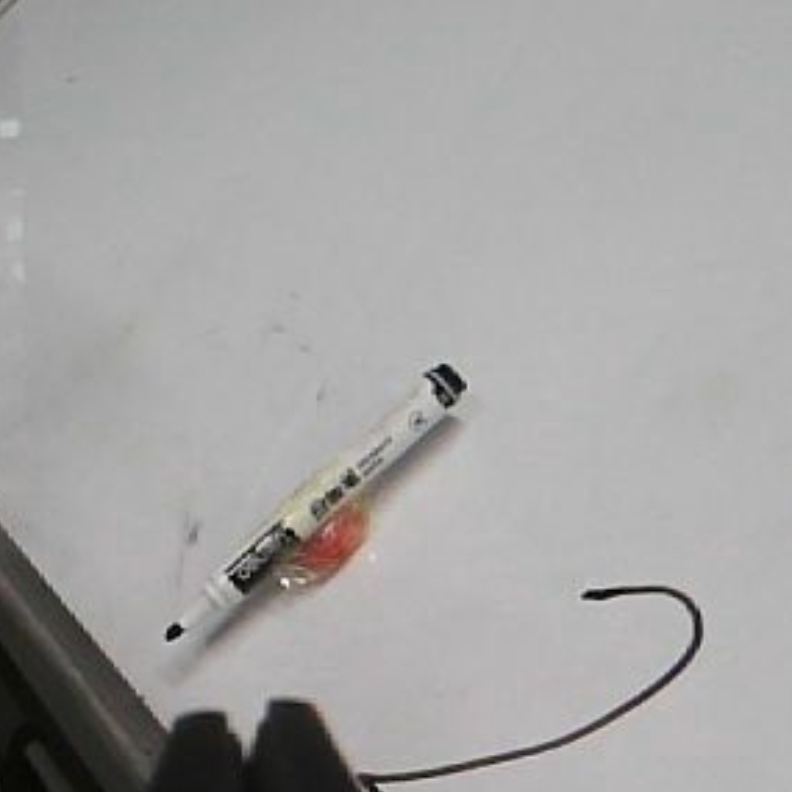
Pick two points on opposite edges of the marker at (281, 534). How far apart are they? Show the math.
Physical size ≈ 13.8 cm
Edge pixels: (168, 637), (457, 376)
Apparent size = √((457 - 168)² + (637 - 376)²) = 389 px
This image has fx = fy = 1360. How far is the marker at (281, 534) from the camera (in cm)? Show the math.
Depth = focal length · physical size / apparent size = 1360 · 13.8 / 389 = 48.2 cm
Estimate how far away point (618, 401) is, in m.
0.453
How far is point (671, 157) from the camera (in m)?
0.501
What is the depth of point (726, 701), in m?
0.375
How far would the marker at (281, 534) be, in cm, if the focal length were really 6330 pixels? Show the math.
Depth = focal length · physical size / apparent size = 6330 · 13.8 / 389 = 224.6 cm
